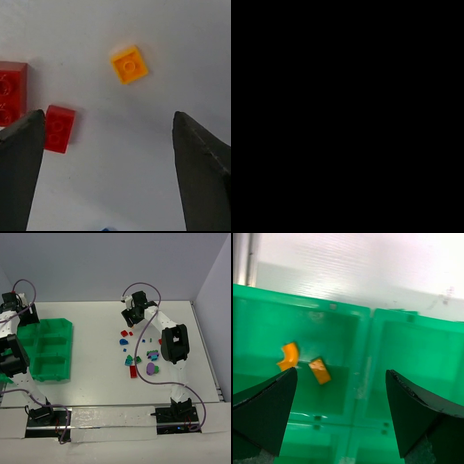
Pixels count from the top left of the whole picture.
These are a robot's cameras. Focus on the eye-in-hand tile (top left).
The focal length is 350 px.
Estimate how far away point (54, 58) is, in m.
0.20
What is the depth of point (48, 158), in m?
0.21
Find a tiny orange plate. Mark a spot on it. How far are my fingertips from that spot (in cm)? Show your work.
Where the fingertips would meet: at (107, 118), depth ≈ 14.9 cm
Tiny orange plate: at (129, 63), depth ≈ 19.2 cm
Ahead = object depth - fingertip depth = 19.2 - 14.9 = 4.3 cm
Right of the fingertips ≈ 1.0 cm
Down from the fingertips ≈ -2.5 cm
Total distance = sqrt(ahead^2 + right^2 + down^2) = sqrt(4.3^2 + 1.0^2 + (-2.5)^2) = 5.1 cm
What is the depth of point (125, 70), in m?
0.19
